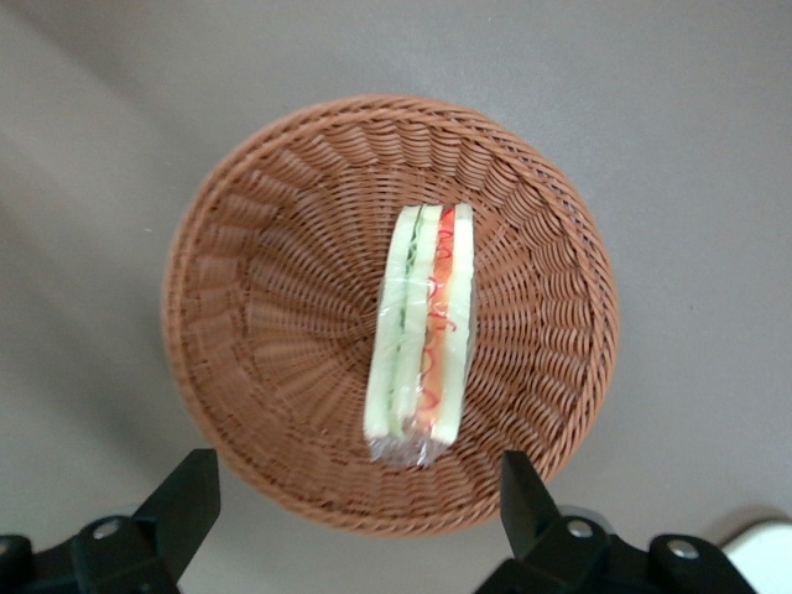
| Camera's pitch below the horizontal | 77° |
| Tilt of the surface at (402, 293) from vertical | 46° |
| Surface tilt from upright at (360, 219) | 78° |
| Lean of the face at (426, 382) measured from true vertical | 55° |
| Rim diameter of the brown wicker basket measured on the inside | 11 inches |
